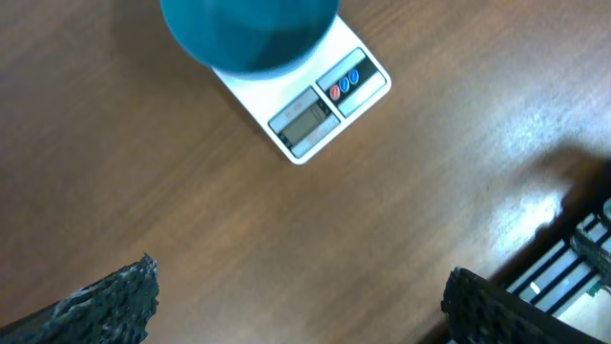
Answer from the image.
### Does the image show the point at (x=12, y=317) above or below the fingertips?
below

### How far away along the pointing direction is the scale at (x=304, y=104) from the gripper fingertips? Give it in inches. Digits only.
11.2

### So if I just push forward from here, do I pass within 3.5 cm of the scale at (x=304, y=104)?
yes

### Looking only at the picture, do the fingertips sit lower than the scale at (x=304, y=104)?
yes

